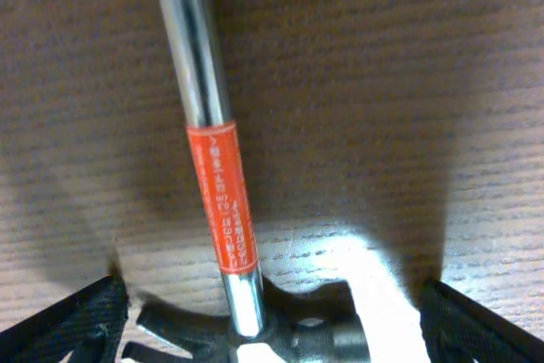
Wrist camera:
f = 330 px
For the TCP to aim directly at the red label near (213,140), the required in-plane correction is 11 mm left and 51 mm up.
